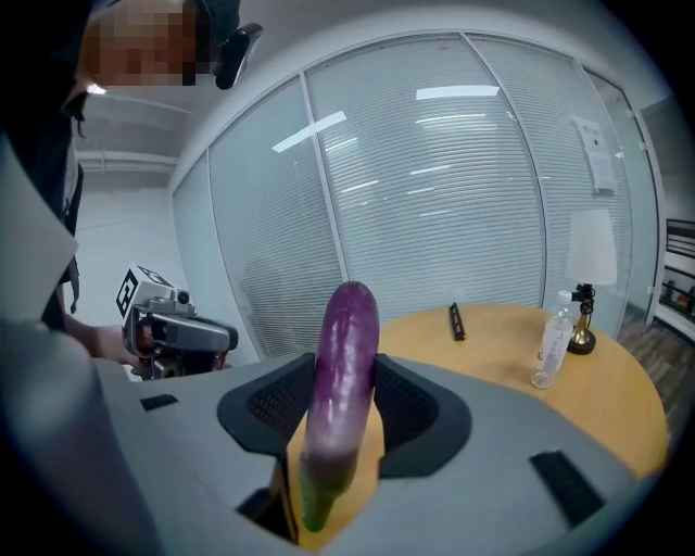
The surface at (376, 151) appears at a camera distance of 70 cm.
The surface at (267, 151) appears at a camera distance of 88 cm.
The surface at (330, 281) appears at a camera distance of 97 cm.
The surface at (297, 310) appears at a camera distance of 111 cm.
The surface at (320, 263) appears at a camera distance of 96 cm.
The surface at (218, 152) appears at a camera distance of 101 cm.
